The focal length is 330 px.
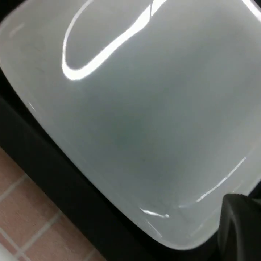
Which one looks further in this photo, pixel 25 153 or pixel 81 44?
pixel 81 44

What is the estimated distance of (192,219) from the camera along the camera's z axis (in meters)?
0.275

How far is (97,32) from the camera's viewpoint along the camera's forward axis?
29.9 centimetres

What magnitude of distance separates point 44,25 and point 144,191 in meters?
0.166

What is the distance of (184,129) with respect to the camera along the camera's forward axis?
0.991 ft

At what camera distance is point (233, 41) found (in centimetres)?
33.6

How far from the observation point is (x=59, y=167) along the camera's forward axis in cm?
25.8

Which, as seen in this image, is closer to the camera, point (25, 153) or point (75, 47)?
point (25, 153)

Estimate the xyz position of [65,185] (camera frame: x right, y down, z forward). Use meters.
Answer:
(-0.051, 0.043, 0.255)

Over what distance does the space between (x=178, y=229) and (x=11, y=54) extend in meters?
0.197

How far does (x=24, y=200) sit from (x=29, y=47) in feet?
0.414

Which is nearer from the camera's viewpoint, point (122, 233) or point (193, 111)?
point (122, 233)

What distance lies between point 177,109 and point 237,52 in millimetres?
93

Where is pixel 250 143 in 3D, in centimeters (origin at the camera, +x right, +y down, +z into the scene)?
(11.4, 1.2, 31.2)

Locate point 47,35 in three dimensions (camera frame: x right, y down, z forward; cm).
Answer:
(-7.2, -8.2, 28.4)

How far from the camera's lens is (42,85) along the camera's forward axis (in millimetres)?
273

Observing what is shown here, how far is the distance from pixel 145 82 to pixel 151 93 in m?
0.012

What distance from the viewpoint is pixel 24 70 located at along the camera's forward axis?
269 millimetres

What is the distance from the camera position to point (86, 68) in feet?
0.949

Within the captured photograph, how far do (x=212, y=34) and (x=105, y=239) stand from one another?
0.222 metres

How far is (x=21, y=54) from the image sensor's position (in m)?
0.271
